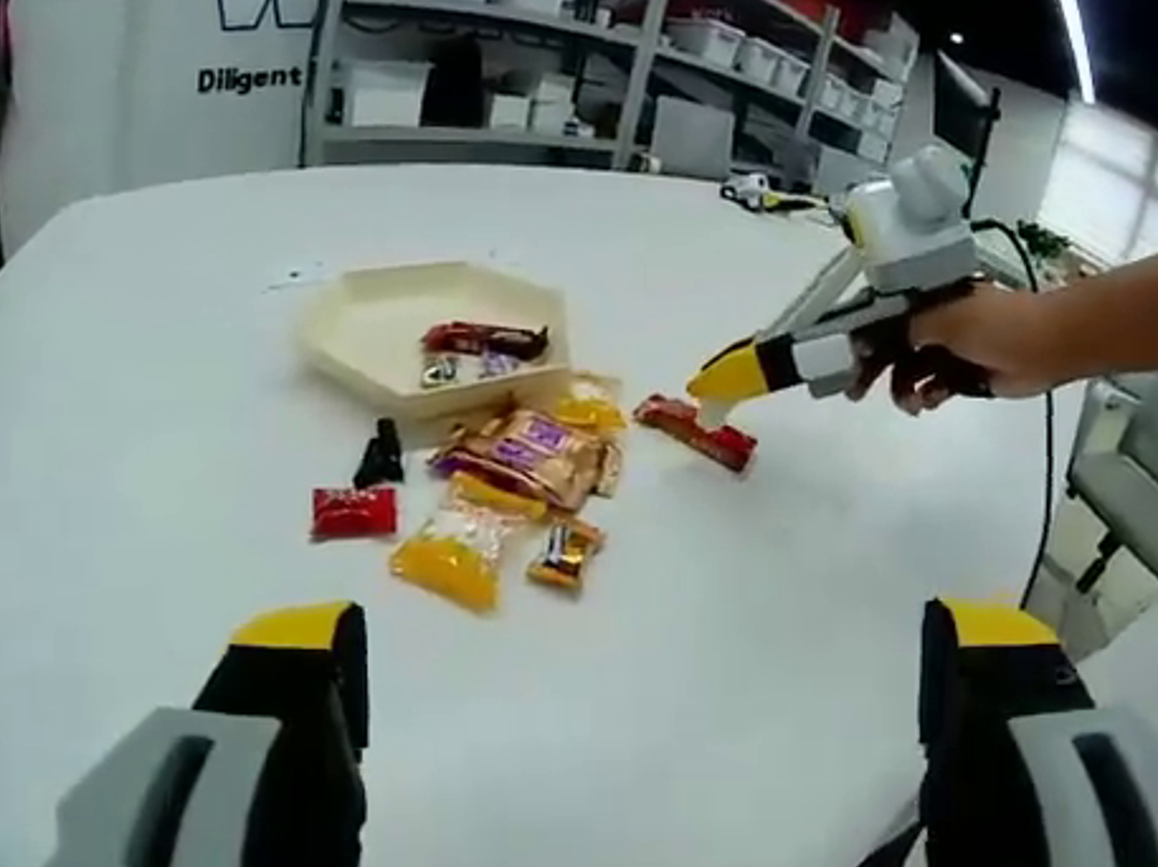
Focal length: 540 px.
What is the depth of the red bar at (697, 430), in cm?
37.2
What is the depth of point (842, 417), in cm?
44.4
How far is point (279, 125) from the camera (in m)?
1.885
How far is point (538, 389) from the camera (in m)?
0.346
